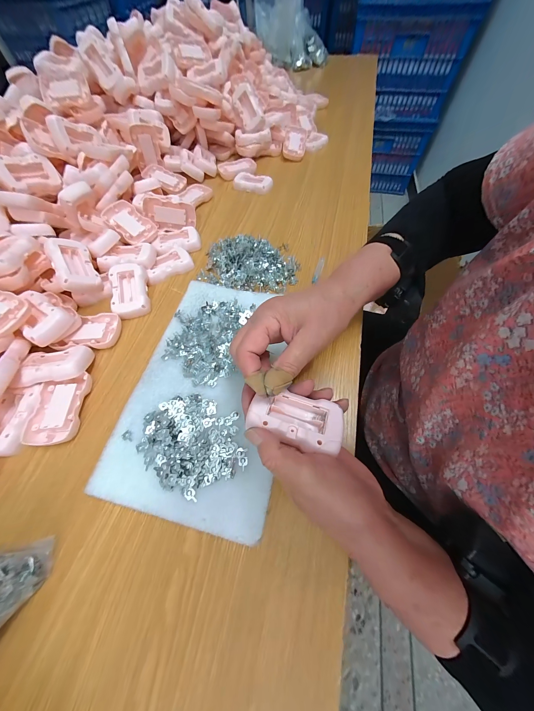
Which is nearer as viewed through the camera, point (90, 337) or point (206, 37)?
point (90, 337)

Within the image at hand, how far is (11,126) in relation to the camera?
0.401 m

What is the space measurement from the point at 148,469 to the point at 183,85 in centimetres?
75.0

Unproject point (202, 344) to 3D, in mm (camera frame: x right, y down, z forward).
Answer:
(-88, -15, 322)

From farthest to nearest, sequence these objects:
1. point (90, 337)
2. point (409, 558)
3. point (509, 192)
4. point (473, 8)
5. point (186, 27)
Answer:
point (473, 8), point (186, 27), point (90, 337), point (509, 192), point (409, 558)

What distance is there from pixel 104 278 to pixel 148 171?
32.2 centimetres

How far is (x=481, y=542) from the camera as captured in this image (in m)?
0.187

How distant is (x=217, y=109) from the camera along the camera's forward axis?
53.9cm

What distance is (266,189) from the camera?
524 mm

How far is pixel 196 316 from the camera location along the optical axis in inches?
13.70

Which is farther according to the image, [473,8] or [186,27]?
[473,8]

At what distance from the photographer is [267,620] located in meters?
0.202

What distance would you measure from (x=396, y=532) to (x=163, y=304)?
39.9 cm

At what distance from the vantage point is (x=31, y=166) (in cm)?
39.9

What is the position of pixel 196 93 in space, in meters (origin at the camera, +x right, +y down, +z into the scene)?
(-0.154, -0.573, 0.513)

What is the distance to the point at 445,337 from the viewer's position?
10.50 inches

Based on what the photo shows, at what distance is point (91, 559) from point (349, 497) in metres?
0.251

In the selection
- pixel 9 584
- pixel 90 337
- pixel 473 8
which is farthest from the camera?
pixel 473 8

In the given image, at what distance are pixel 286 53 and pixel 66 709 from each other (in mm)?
1789

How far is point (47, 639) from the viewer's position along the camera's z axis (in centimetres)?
19.6

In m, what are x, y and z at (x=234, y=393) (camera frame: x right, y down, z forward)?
(-0.040, 0.047, 0.290)

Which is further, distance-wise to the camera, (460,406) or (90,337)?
(90,337)

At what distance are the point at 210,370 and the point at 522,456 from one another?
29.7 centimetres
